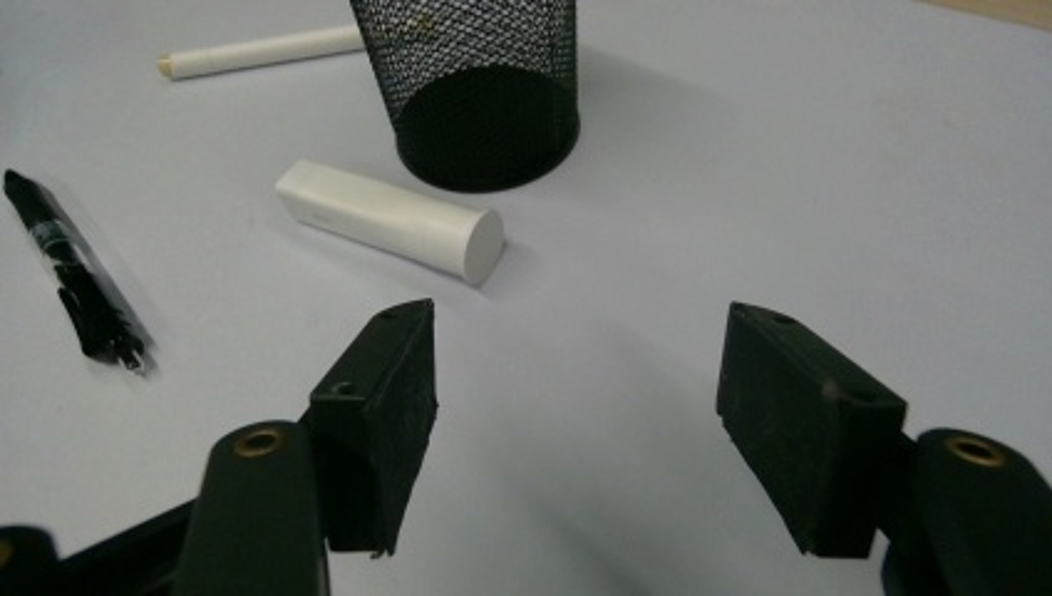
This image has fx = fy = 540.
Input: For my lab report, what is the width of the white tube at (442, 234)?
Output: Approx. 0.023 m.
